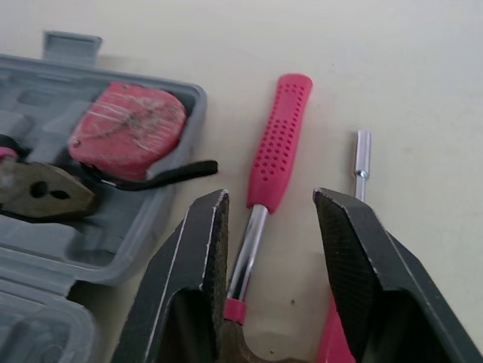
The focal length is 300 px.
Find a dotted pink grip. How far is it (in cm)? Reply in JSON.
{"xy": [272, 166], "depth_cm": 15.6}
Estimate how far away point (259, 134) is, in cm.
18.3
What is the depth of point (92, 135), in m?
0.15
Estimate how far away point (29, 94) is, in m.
0.19
